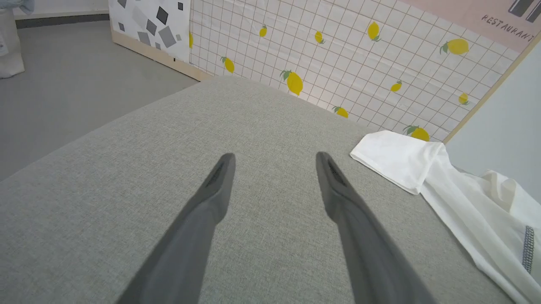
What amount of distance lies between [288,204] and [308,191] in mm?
33

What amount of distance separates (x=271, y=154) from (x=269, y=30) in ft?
2.516

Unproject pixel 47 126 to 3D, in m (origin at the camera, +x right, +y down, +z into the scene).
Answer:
(-0.749, -0.064, 0.659)

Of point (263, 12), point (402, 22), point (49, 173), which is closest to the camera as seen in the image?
point (49, 173)

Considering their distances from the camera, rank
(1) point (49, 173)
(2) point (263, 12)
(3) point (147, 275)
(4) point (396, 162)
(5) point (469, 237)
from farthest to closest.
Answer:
1. (2) point (263, 12)
2. (4) point (396, 162)
3. (5) point (469, 237)
4. (1) point (49, 173)
5. (3) point (147, 275)

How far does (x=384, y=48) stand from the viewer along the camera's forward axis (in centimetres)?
75.1

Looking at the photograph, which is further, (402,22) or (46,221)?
(402,22)

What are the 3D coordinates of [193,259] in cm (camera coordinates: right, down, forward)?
(-2.3, 3.4, 6.1)

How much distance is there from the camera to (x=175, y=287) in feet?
0.171

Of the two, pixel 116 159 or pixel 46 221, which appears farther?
pixel 116 159

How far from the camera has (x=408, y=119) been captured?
0.845 m

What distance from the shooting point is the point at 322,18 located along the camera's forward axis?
0.770 meters

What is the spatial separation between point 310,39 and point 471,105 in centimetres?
65.5

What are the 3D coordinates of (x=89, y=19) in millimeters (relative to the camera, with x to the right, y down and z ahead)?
(-1231, -856, 1335)

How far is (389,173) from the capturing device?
0.962 feet

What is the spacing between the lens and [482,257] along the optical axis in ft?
0.718

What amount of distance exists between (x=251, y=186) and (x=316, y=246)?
0.282 ft

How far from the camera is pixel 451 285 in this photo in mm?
189

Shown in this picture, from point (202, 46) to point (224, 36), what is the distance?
0.138 meters

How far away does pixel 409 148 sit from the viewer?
13.39 inches

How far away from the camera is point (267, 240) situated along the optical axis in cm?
18.3

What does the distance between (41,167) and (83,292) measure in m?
0.142

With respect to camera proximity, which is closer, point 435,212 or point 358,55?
point 435,212
